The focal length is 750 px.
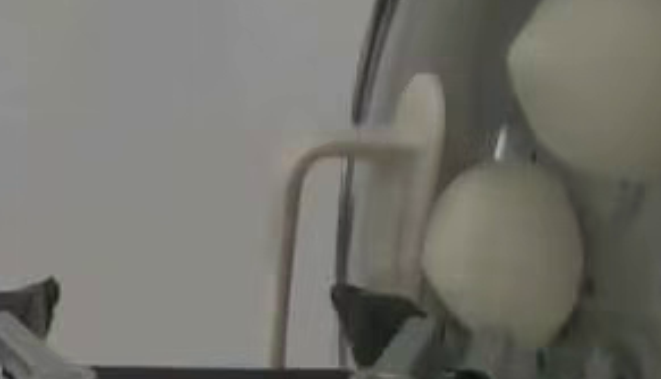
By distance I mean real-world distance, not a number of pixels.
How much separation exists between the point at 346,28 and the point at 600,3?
293 millimetres

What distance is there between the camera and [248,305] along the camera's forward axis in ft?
1.802

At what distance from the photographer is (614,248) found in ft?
0.997

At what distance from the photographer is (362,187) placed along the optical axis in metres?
0.365

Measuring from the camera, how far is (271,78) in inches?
20.44

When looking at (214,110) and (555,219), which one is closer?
(555,219)

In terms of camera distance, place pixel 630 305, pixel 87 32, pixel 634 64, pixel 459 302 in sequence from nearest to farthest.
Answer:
pixel 634 64 < pixel 630 305 < pixel 459 302 < pixel 87 32

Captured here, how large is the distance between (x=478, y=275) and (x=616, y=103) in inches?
3.77

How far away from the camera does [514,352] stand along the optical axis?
338 millimetres

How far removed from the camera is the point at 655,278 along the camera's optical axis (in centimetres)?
28.4

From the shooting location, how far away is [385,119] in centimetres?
35.4

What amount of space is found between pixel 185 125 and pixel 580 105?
0.317m

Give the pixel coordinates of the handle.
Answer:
(419,157)

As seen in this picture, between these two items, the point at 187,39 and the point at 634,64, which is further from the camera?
the point at 187,39

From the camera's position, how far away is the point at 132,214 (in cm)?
51.8

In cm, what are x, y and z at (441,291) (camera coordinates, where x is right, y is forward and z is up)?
(4.5, 33.6, -4.2)

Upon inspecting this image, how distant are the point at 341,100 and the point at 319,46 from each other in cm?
4.2

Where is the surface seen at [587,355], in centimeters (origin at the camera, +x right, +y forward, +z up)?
(9.4, 31.4, -6.1)
